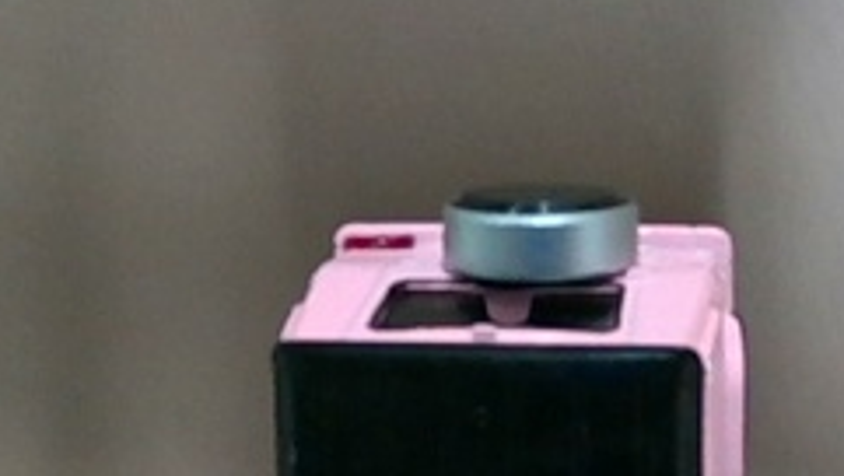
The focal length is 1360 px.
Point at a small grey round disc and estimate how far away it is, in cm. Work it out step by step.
Pixel: (509, 236)
Edge pixels: (446, 236), (635, 236)
Span in the image = 635 - 446 = 189 px
Real span ≈ 2.0 cm
Distance = focal length · real span / span in the image = 1360 · 2.0 / 189 = 14.4 cm
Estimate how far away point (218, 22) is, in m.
0.19
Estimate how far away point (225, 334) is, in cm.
19.5
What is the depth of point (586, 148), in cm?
18.8
